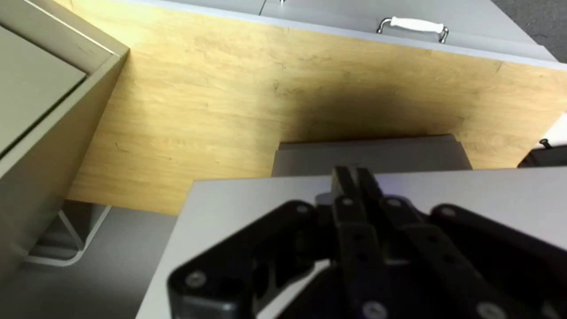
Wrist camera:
How far into the scene is the surface at 358,69, counting from the camera? (in centimetres) about 55.4 centimetres
How far into the scene is the wooden counter at 199,102, counting from the camera? (in centimetres) about 64.4 centimetres
How far into the scene is the surface at 33,127, counting from the camera? (in centimetres) about 40.6 centimetres
How far into the scene is the surface at 246,16, counting from the camera? (in centimetres) about 52.4 centimetres
How far into the scene is the surface at 386,96, counting from the camera? (in centimetres) about 58.4 centimetres
How far into the scene is the surface at 54,264, counting from the camera? (in centimetres) about 125.4 centimetres
Depth estimate for the surface at 546,132, please. (in centimetres) about 59.9 centimetres
